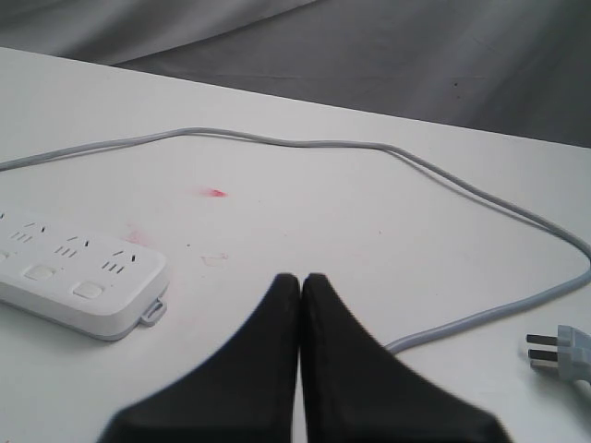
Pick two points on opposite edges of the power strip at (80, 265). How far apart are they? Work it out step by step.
True size ≈ 7.7 cm
Edge pixels: (62, 324), (91, 232)
Size in the image = √((91 − 62)² + (324 − 232)²) = 96 px
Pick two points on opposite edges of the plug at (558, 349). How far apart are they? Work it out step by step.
True size ≈ 3.0 cm
Edge pixels: (558, 327), (558, 375)
Size in the image = 375 − 327 = 48 px
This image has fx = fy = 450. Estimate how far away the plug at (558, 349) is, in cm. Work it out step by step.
Distance = focal length × true size / size in the image = 450 × 3.0 / 48 = 28.1 cm
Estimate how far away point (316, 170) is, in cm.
54.2
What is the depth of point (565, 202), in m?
0.512
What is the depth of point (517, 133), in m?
1.121
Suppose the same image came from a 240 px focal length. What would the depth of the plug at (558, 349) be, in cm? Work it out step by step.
Distance = focal length × true size / size in the image = 240 × 3.0 / 48 = 15.0 cm
